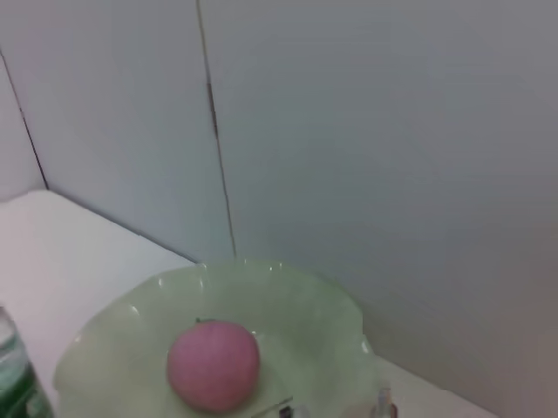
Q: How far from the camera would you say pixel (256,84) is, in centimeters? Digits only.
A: 38.5
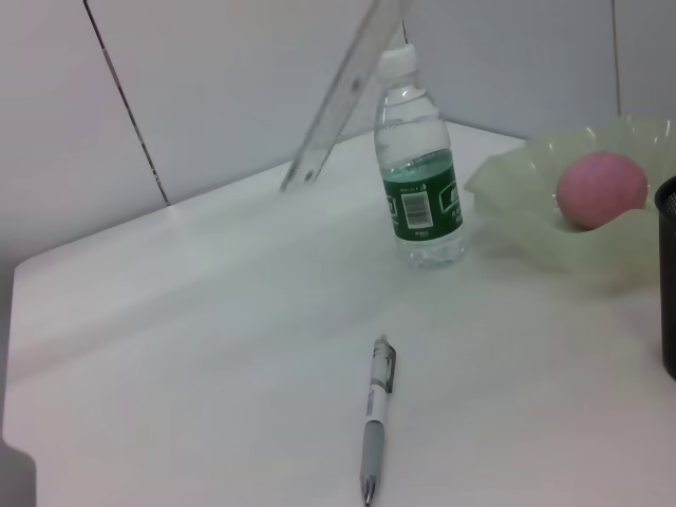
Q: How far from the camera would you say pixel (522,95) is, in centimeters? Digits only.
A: 74.3
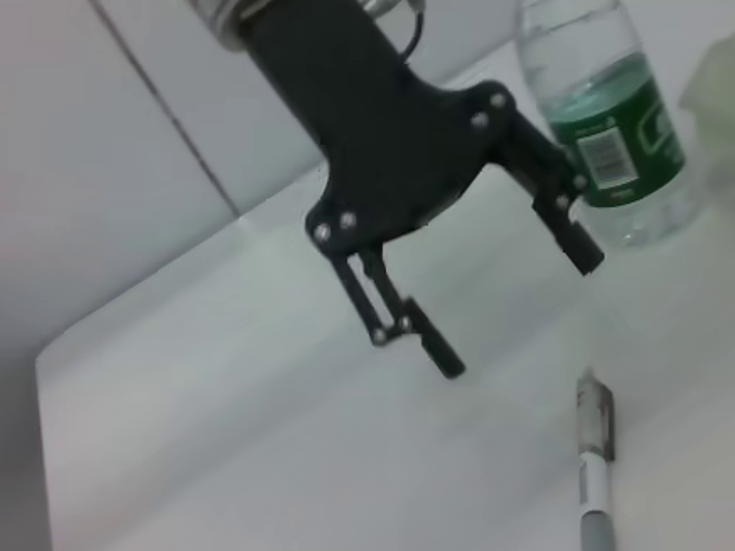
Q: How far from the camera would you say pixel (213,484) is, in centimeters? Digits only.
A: 55.8
